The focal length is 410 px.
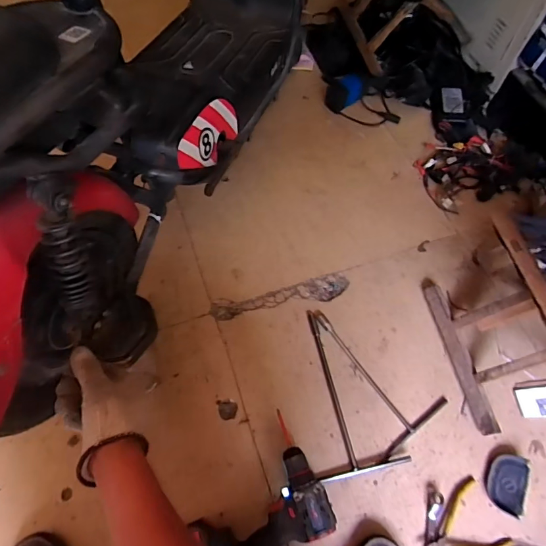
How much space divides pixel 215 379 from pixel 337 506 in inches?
12.21

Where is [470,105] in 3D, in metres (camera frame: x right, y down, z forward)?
(0.557, -0.472, 1.160)

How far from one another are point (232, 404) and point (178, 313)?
0.24 m

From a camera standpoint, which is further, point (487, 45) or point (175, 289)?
point (487, 45)

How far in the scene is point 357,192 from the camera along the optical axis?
1.03 meters

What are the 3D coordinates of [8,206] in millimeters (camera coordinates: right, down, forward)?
(-287, -72, 446)

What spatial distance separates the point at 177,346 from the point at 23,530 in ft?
1.27

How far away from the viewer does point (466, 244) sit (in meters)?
0.96

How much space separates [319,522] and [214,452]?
21.6cm

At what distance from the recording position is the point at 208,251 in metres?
0.93

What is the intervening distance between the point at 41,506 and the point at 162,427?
22.5 centimetres

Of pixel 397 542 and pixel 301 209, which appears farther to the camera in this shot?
pixel 301 209

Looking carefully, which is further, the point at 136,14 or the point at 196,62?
the point at 136,14

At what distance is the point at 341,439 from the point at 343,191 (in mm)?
577

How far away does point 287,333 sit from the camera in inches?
33.45

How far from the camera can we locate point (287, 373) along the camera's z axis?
32.26 inches

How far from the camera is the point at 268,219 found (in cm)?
98.3

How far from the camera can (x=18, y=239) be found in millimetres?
454

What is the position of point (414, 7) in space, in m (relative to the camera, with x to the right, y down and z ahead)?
(0.367, -0.691, 1.071)

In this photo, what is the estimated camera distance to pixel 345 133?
1099 mm

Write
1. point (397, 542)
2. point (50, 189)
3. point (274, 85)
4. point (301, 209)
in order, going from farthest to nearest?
point (301, 209)
point (274, 85)
point (397, 542)
point (50, 189)

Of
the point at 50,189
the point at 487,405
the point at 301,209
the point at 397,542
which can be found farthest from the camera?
the point at 301,209

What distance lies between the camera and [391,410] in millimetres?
788
